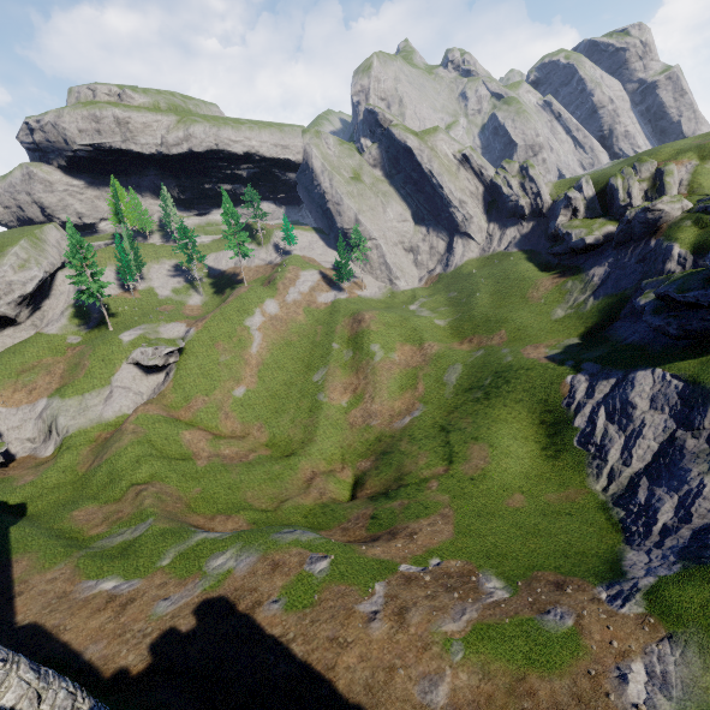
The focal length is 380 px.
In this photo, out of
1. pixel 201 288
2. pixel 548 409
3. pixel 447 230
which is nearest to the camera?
pixel 548 409

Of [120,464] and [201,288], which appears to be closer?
[120,464]

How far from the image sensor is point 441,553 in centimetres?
2591

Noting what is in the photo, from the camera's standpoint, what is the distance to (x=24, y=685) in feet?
38.1

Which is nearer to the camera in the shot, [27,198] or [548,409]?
[548,409]

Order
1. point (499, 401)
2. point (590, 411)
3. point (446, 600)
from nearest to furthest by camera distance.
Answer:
point (446, 600) → point (590, 411) → point (499, 401)

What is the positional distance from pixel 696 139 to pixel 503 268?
38628mm

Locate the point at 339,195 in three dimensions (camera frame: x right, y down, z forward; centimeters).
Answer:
(-306, -3232, 7838)

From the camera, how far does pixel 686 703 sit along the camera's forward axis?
13.8 metres

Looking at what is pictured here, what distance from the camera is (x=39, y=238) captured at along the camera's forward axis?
69.1 metres

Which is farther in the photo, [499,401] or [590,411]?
[499,401]

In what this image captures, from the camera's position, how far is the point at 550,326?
5127 centimetres

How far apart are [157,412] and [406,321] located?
37.9 meters

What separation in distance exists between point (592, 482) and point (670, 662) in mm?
16576

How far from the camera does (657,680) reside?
14.8m

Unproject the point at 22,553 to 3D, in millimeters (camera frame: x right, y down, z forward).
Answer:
(-24833, 14842, 28948)

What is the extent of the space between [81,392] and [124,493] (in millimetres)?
21887

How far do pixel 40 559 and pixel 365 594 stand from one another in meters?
24.4

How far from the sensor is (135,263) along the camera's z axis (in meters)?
71.0

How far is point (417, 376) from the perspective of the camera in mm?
52435

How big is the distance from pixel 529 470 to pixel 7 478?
53360 mm

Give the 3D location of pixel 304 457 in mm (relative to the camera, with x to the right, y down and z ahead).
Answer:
(-5809, 11916, 44676)

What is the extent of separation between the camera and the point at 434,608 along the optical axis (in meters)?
20.0
